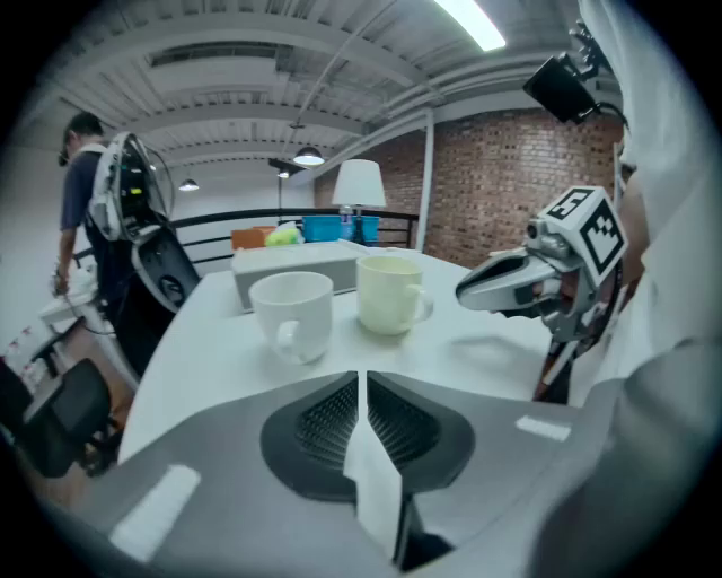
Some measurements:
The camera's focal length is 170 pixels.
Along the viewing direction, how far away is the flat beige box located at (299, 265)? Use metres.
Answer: 0.27m
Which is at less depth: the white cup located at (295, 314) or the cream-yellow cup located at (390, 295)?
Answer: the white cup
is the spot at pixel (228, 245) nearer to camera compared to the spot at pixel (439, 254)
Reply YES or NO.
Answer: NO
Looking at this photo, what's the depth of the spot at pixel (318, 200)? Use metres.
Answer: 5.23m
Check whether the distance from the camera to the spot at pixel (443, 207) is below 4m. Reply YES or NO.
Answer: YES
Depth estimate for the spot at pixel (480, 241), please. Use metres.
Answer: 1.70m
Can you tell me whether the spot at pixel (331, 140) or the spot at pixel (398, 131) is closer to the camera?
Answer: the spot at pixel (398, 131)
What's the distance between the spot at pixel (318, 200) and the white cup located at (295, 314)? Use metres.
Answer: 6.05m
